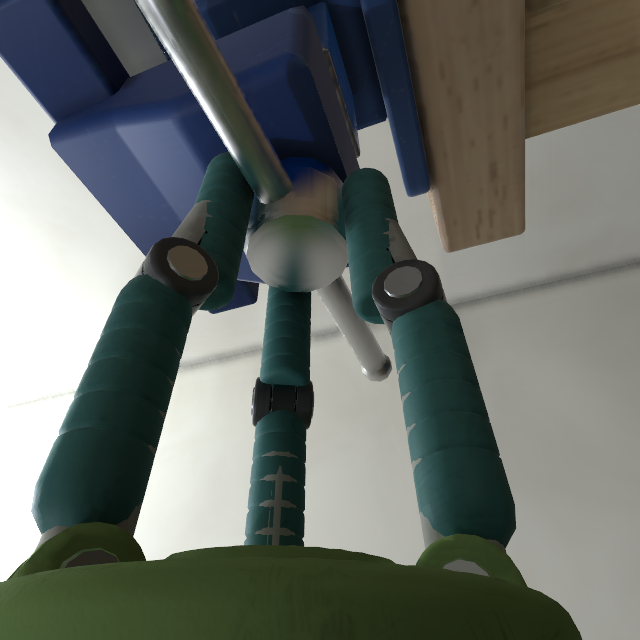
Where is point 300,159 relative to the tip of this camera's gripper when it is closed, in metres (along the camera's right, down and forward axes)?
(0.001, -0.022, 0.000)

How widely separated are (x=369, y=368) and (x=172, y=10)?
129 millimetres

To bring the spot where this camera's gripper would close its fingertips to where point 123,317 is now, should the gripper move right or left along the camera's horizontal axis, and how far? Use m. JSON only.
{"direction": "left", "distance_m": 0.026}

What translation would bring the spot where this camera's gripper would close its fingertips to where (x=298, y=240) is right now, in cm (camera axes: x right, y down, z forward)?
(0.1, 0.3, -1.1)

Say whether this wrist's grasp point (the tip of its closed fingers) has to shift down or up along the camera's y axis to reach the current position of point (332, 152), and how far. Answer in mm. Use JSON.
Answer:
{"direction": "up", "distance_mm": 26}

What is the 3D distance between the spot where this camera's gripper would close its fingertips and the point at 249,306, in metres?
1.139

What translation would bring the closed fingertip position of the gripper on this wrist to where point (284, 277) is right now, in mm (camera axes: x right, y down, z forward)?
(-3, 12, -1)

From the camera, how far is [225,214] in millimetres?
102

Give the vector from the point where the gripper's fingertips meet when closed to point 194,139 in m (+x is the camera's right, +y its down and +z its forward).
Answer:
(-0.029, -0.028, 0.000)

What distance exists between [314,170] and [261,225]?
0.082 feet

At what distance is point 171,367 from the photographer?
7.4cm

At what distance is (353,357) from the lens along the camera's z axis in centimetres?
125.4

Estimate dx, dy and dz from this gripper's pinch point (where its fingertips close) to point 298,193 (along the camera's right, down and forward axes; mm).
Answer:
(1, -9, -11)

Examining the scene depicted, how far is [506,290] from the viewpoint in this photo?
1211 millimetres

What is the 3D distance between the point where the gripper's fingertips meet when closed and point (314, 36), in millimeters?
66

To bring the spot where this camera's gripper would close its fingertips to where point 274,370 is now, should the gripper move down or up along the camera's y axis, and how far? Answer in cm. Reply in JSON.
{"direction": "down", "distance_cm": 3.7}

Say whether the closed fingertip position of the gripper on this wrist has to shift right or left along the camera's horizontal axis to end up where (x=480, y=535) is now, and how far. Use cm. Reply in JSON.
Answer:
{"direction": "right", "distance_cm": 2.9}

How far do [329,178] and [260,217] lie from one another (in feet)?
0.084

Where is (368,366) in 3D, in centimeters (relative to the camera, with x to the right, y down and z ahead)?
(1.9, 1.8, 17.4)

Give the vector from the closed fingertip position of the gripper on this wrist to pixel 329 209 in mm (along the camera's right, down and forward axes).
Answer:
(10, -5, -11)
